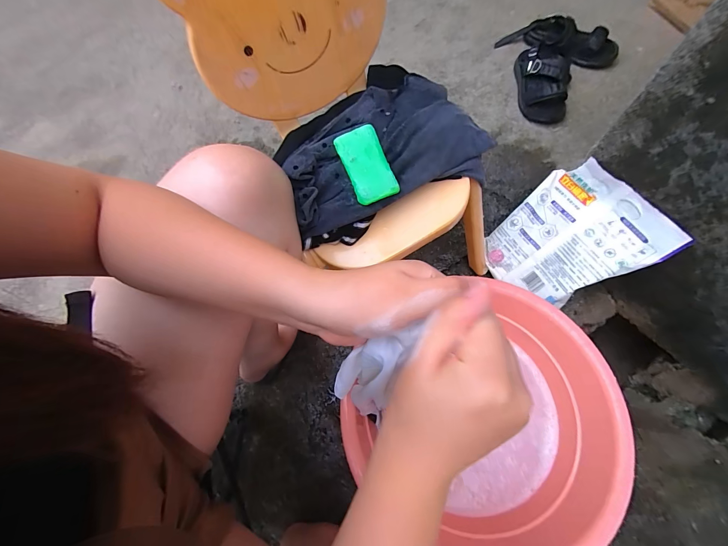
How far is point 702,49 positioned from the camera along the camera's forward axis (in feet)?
1.271

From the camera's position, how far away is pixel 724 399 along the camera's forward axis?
601 mm

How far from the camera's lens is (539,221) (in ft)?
2.179

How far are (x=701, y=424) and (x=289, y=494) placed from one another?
0.829m

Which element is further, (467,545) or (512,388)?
(467,545)

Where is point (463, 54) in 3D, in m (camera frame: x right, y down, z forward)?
(0.269, -0.591, 0.856)

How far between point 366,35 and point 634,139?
444 mm

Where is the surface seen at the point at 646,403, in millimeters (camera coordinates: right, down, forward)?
(636, 294, 713)

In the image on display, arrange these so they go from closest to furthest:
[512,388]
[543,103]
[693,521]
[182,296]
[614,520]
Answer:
[512,388] < [182,296] < [614,520] < [693,521] < [543,103]

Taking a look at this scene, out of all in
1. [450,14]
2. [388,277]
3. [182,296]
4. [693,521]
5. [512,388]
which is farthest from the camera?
[450,14]

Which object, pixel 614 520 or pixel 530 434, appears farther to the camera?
pixel 530 434

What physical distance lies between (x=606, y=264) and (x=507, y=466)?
40.2 cm

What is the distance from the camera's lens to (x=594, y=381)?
0.524 meters

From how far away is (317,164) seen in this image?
17.59 inches

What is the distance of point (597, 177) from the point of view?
1.903 ft

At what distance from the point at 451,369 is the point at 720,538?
0.744 meters

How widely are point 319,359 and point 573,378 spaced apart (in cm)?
48.0

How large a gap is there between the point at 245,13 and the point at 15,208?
1.108 feet

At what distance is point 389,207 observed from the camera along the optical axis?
0.476 metres

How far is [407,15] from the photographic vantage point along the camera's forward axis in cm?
93.0

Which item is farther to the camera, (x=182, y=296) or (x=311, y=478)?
(x=311, y=478)

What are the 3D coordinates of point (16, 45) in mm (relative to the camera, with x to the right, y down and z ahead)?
(-1108, -725, 1010)

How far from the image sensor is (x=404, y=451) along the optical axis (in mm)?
175
